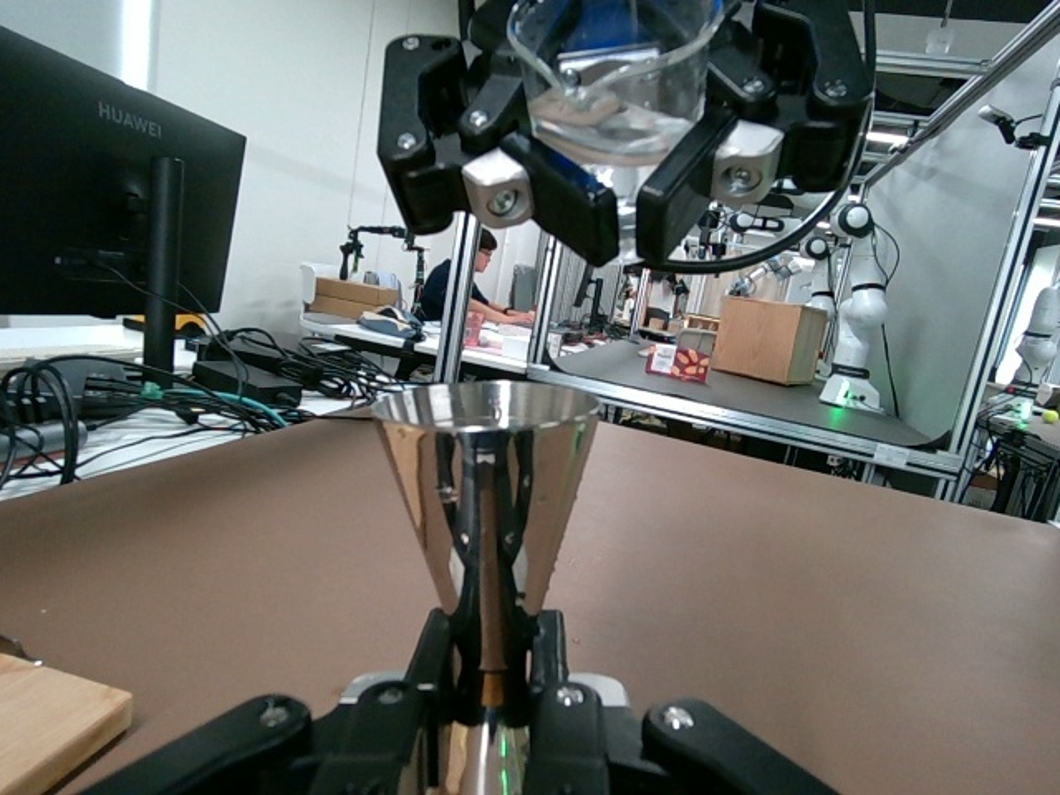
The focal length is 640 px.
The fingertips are 16.1 cm off the table.
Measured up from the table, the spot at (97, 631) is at 0.0 cm.
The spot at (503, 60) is 33.0 cm above the table.
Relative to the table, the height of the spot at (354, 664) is 0.0 cm.
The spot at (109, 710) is 1.9 cm above the table.
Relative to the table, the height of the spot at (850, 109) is 32.6 cm.
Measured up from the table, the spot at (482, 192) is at 28.1 cm.
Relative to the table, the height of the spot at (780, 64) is 34.6 cm.
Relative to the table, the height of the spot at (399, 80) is 31.8 cm.
